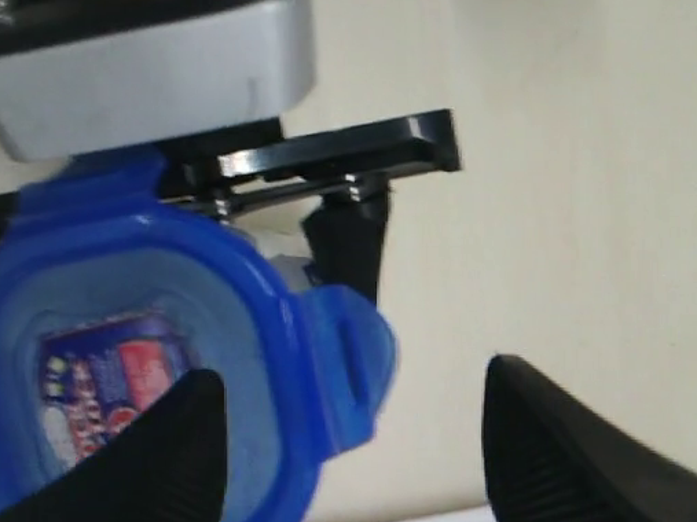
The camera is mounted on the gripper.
Q: Which of the spot at 17,507 and the blue lid seen at 96,366 is at the front, depth-wise? Tell me briefly.
A: The spot at 17,507 is the nearer one.
Q: Would the spot at 189,361 be more than 7 centimeters from the camera in this shot? Answer yes or no.
A: Yes
Q: In this picture, how far from the camera is the spot at 389,43? Tell me briefly.
A: The spot at 389,43 sits about 36.7 centimeters away.
Q: please estimate depth for the spot at 135,342
Tell me briefly.
A: I'd estimate 15.5 centimeters.
Q: Estimate how far from the lens the spot at 521,421 is. Tell me briefly.
A: Estimated at 9.8 centimeters.
Q: What distance separates the spot at 429,433 from the camera? Tell me briefly.
A: Around 36.4 centimeters.
Q: Length of the straight line joining the blue lid seen at 96,366 and the spot at 135,342? Tell me briefly.
A: Around 1.0 centimeters, point to point.
